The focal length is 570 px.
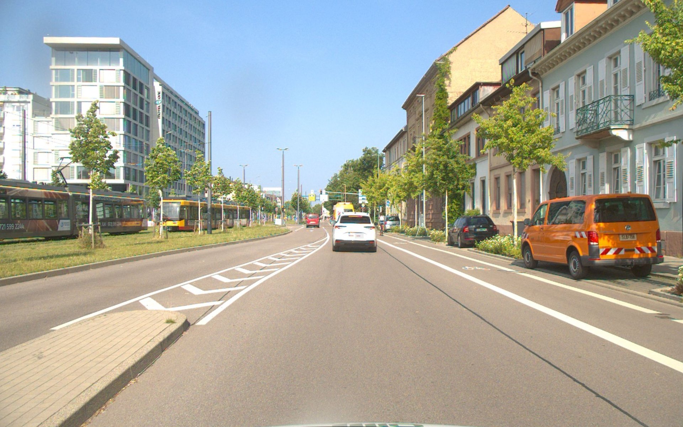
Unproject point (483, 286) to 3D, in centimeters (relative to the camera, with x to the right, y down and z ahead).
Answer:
(317, 169, 1332)

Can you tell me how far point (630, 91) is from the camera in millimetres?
20797

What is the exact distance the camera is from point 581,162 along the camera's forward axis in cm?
2485

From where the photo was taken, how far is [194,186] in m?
42.5

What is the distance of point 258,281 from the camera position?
1365 centimetres

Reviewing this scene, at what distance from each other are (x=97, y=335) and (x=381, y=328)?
3.65 m

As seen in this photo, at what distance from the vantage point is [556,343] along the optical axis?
7.20 meters

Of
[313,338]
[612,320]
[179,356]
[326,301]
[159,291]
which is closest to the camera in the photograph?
[179,356]

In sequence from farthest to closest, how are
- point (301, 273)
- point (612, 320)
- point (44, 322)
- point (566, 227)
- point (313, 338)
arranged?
point (301, 273) → point (566, 227) → point (612, 320) → point (44, 322) → point (313, 338)

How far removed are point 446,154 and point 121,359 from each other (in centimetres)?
2904

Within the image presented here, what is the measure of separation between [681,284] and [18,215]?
32.5 m

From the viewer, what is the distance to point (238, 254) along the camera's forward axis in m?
23.5

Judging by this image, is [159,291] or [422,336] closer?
[422,336]

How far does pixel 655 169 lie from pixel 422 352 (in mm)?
16687

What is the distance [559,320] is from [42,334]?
7.33m

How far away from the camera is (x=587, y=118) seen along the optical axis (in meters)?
24.1

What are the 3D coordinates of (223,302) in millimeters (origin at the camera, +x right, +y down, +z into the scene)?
(-2210, 1579, 10249)

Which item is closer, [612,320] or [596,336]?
[596,336]

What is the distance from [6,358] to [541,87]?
2786 cm

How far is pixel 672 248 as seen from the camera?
721 inches

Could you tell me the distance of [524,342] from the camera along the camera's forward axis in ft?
23.9

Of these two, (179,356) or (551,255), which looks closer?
(179,356)

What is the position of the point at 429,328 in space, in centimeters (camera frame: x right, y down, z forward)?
(116, 159, 806)
